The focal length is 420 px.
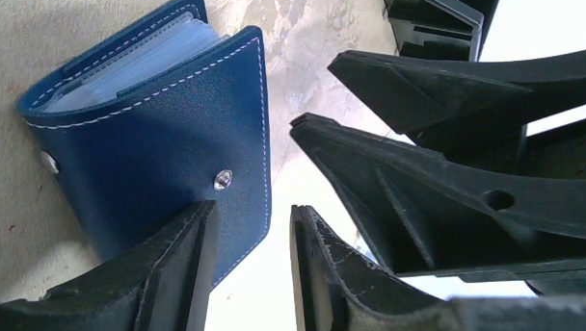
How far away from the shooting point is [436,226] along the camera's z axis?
173 millimetres

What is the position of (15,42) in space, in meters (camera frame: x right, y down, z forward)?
(-0.067, -0.029, 0.094)

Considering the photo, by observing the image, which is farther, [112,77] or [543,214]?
[543,214]

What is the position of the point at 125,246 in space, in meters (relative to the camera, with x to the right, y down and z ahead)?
(-0.050, 0.024, 0.122)

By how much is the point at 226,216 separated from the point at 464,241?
9.4 cm

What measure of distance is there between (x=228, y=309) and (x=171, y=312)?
178 millimetres

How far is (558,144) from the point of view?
0.176 m

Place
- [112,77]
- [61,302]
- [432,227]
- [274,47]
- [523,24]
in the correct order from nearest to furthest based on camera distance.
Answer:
1. [61,302]
2. [112,77]
3. [432,227]
4. [274,47]
5. [523,24]

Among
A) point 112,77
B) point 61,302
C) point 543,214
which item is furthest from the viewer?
point 543,214

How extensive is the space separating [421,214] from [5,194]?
0.475ft

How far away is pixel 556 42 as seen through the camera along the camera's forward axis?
2.044 feet

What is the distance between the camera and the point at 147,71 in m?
0.118

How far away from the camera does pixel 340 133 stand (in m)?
0.164

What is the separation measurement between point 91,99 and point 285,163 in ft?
0.557

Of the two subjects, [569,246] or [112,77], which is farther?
[569,246]

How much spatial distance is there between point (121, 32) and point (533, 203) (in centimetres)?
13.9

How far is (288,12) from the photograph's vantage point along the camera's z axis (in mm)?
208

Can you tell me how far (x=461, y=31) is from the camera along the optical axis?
0.334 m

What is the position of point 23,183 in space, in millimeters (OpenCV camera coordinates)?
(-73, 5, 108)

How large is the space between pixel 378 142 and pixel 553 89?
7.8 cm

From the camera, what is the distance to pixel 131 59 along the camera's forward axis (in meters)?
0.118

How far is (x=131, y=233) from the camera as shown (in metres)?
0.122

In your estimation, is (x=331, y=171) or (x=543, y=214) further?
(x=331, y=171)
